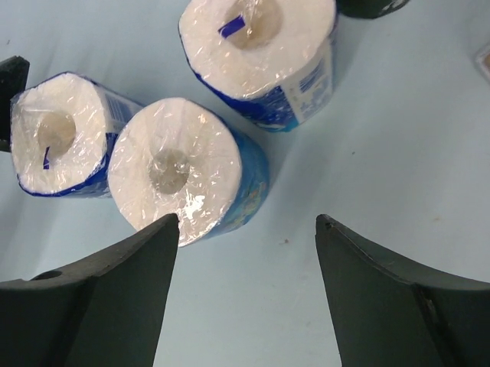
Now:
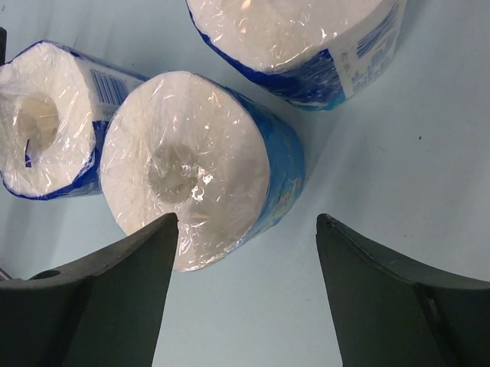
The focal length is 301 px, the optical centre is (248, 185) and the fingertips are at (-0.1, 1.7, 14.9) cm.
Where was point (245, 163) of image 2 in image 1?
[224, 162]
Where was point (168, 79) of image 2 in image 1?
[168, 103]
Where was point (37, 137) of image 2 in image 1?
[58, 144]
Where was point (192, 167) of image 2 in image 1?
[185, 165]
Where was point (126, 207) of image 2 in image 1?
[130, 199]
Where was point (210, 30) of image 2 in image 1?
[202, 71]
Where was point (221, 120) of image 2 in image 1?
[207, 132]
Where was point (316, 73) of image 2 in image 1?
[274, 101]
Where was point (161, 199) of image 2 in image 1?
[159, 191]
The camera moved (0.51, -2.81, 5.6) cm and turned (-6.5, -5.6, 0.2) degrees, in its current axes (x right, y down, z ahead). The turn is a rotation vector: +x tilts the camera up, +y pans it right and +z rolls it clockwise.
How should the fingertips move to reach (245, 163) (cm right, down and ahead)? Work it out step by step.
Match in image 1: (224, 162)
Lens distortion: small
Corrected for the turn = (224, 162) rotated by (6.5, 5.6, -0.2) degrees = (253, 127)
Shift in y = 127 - 163 = -36 px
Pixels from centre = 127 - 185 = -58 px
Depth = (focal length * move down - pixels from centre * move ahead) / shift = (301 * (-2.81) - (-58) * 5.6) / (-36) = (-845.81 - (-324.8)) / (-36) = -521.01 / (-36) = 14.5 cm
Right of the camera = (x - centre x) * depth / focal length = (245 - 248) * 14.5 / 301 = -0.1 cm
Down from the camera = (y - centre y) * depth / focal length = (163 - 185) * 14.5 / 301 = -1.1 cm
Offset = (right, down, depth) - fingertips = (-0.1, -1.1, 14.5) - (-0.1, 1.7, 14.9) = (0.0, -2.8, -0.4) cm
Is that point where the fingertips would close? no
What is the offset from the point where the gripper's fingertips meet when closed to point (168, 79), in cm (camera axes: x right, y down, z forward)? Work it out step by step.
Match in image 1: (168, 103)
Lens distortion: small
Corrected for the turn = (168, 103) rotated by (6.5, 5.6, -0.2) degrees = (196, 67)
Shift in x = 196 - 168 = 28 px
Pixels from centre = 196 - 248 = -52 px
Depth = (focal length * move right - pixels from centre * move ahead) / shift = (301 * 0.51 - (-52) * 5.6) / 28 = (153.51 - (-291.2)) / 28 = 444.71 / 28 = 15.9 cm
Right of the camera = (x - centre x) * depth / focal length = (168 - 248) * 15.9 / 301 = -4.2 cm
Down from the camera = (y - centre y) * depth / focal length = (79 - 185) * 15.9 / 301 = -5.6 cm
Offset = (right, down, depth) - fingertips = (-4.2, -5.6, 15.9) - (-0.1, 1.7, 14.9) = (-4.1, -7.3, 1.0) cm
Is that point where the fingertips would close? no
